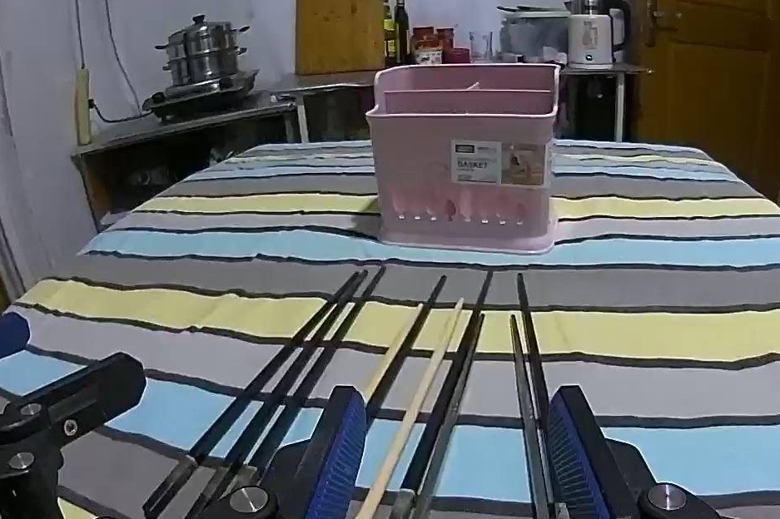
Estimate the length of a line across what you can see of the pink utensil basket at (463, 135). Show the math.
True size: about 13.7 cm
Opposite edges: (374, 154), (550, 159)
Apparent size = sqrt((550 - 374)^2 + (159 - 154)^2) = 176 px
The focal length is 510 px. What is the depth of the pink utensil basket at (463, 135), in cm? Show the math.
Depth = focal length * true size / apparent size = 510 * 13.7 / 176 = 39.7 cm
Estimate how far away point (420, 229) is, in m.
0.416
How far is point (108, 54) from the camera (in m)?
1.400
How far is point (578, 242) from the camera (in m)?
0.408
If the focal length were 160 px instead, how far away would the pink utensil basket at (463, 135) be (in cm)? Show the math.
Depth = focal length * true size / apparent size = 160 * 13.7 / 176 = 12.5 cm
